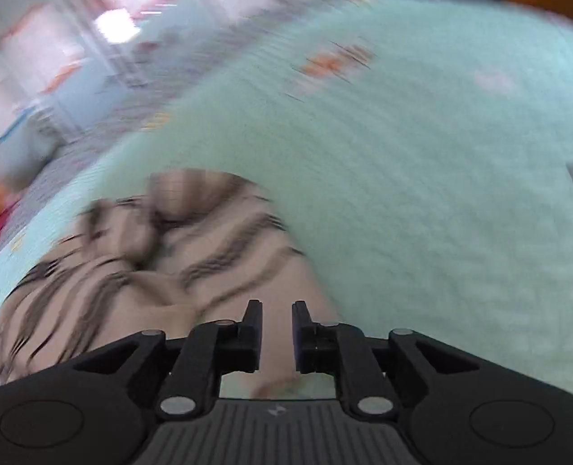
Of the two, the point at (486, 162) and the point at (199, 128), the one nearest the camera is the point at (486, 162).
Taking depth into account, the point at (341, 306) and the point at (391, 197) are four inches apart.
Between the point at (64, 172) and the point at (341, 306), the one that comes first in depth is the point at (341, 306).
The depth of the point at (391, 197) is nine inches.
